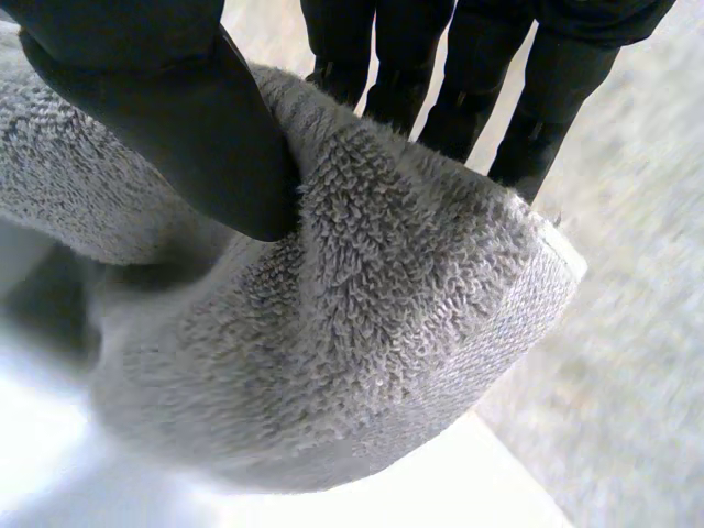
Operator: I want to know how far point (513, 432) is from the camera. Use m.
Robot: 0.632
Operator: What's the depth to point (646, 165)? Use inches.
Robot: 22.0
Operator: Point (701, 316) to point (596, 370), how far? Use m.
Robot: 0.140
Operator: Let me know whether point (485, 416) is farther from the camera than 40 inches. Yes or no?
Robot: No.
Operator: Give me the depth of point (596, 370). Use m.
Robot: 0.587
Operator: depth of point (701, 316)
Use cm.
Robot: 54.1
